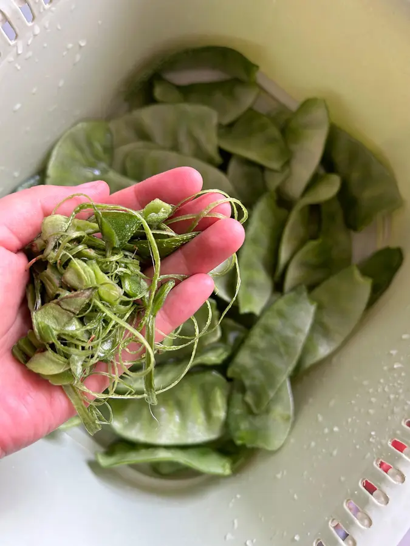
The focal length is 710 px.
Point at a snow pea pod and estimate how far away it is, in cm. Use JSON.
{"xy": [273, 347], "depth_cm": 46.7}
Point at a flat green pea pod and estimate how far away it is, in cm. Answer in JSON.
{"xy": [167, 455], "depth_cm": 44.7}
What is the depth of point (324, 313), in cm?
48.5
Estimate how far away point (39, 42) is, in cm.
42.7
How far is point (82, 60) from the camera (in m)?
0.47
